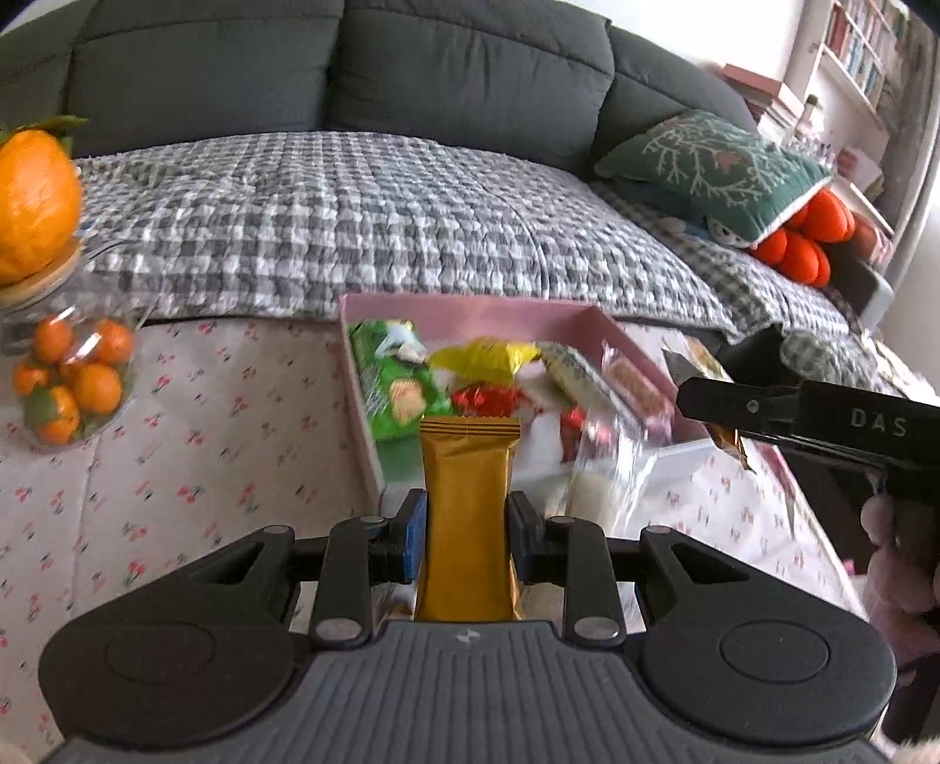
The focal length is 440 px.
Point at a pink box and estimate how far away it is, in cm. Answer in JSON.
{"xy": [452, 319], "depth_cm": 38.0}
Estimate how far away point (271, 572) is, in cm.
7.2
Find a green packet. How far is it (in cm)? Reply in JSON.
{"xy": [396, 380], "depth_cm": 26.9}
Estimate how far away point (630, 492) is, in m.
0.229
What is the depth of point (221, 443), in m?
0.264
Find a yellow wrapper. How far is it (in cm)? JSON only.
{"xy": [487, 359], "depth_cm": 30.5}
